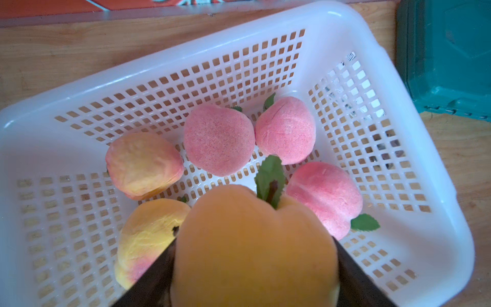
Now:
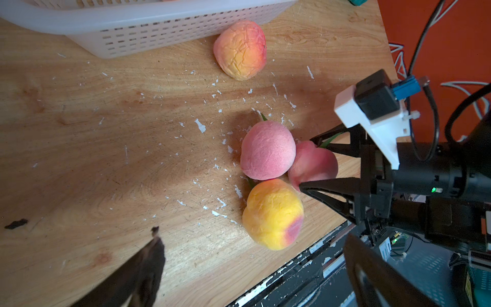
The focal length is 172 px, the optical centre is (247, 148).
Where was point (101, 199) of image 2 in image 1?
out of view
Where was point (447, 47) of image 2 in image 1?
out of view
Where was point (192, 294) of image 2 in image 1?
out of view
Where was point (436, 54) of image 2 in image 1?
out of view
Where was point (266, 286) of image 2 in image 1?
out of view
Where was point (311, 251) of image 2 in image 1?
out of view
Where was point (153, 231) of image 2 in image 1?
out of view
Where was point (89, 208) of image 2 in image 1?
out of view
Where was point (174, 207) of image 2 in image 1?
out of view
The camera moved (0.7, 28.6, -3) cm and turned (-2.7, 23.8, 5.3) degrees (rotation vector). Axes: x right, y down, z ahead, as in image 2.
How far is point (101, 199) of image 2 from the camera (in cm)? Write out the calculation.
Same point in image 1: out of view, so can't triangulate
Estimated depth: about 18.6 cm
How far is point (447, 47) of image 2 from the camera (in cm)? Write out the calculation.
Same point in image 1: out of view, so can't triangulate
Estimated depth: about 48.8 cm
